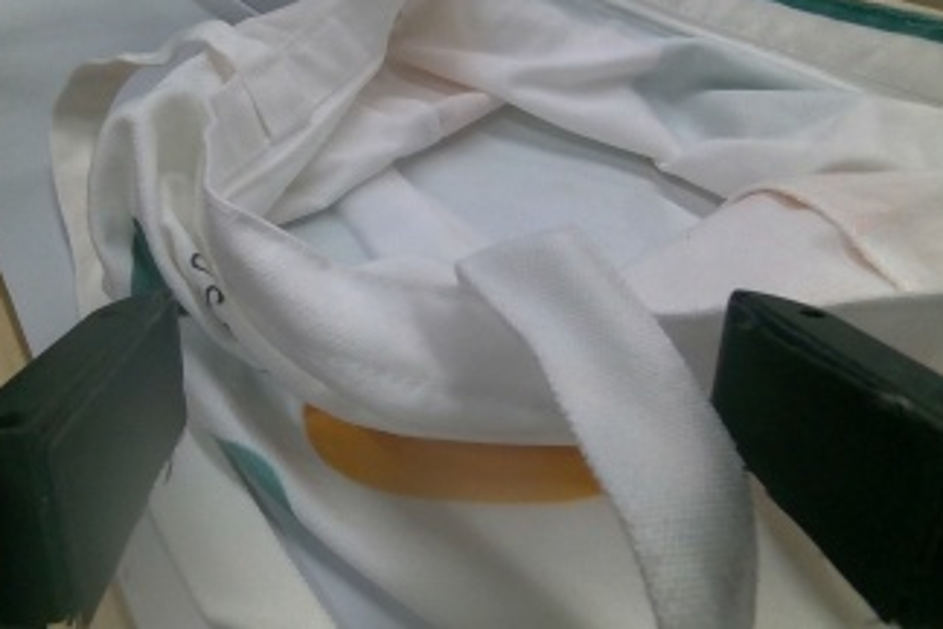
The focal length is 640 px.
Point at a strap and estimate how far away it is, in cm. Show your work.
Position in the image: (641, 414)
Edges: (585, 455), (701, 388)
Span in the image = √((701 - 585)² + (455 - 388)²) = 134 px
Actual span ≈ 1.9 cm
Depth = focal length × actual span / span in the image = 640 × 1.9 / 134 = 9.1 cm
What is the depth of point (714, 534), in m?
0.072
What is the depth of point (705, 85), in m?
0.264
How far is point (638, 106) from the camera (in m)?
0.268
